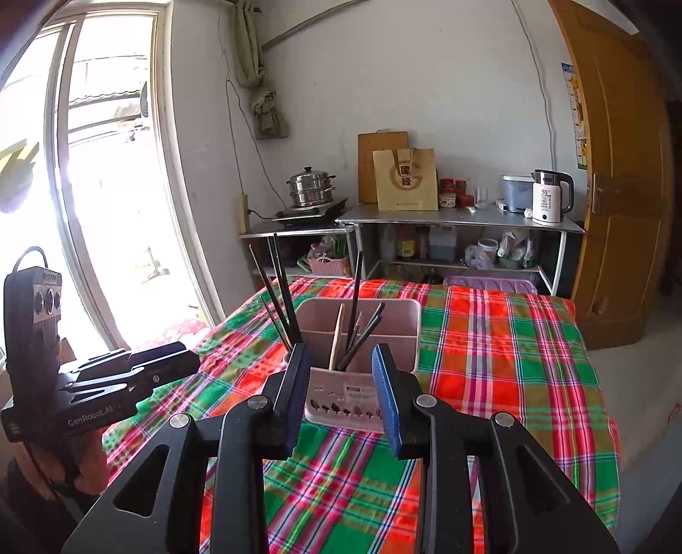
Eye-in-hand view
How far does the spot at x=251, y=316 lie from the point of view of this shot? Answer in mm. Just the number.
582
What distance is the spot at x=443, y=223 from the camera at? Answer in mm. Just the number.
1045
Distance of the spot at x=114, y=287 from the lens? Answer in mm. Just the number.
2547
Does the gap between the lens and the spot at x=132, y=201 exceed 2000 mm?
yes
Could you estimate how far the spot at x=235, y=363 is from the camera? Answer in mm. Just the number.
440
